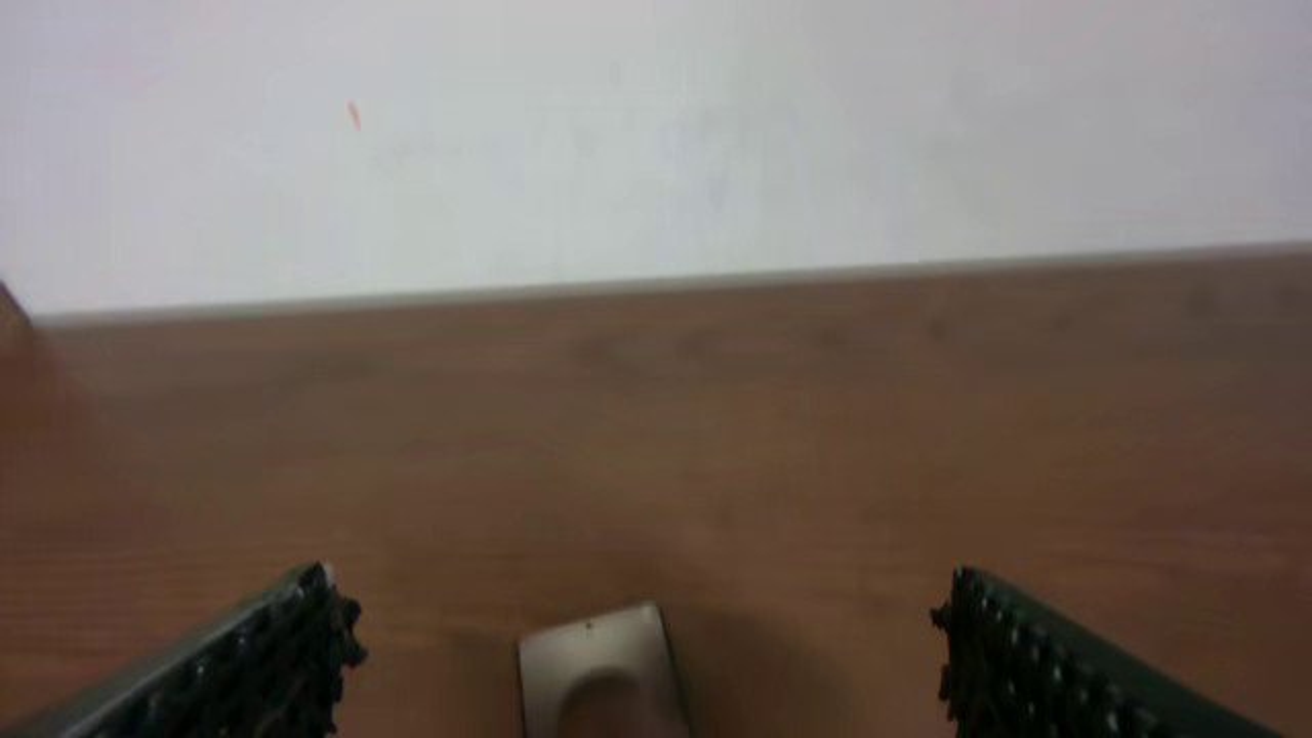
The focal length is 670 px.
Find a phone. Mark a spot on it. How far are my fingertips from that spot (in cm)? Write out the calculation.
Where the fingertips would meet: pixel (654, 605), depth ≈ 9.5 cm
Phone: pixel (595, 677), depth ≈ 32.7 cm
Ahead = object depth - fingertip depth = 32.7 - 9.5 = 23.2 cm
Right of the fingertips ≈ -3.1 cm
Down from the fingertips ≈ 11.8 cm
Distance = sqrt(ahead^2 + right^2 + down^2) = sqrt(23.2^2 + (-3.1)^2 + 11.8^2) = 26.2 cm
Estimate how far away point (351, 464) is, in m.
0.444
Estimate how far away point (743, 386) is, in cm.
49.5
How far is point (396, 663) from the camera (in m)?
0.336
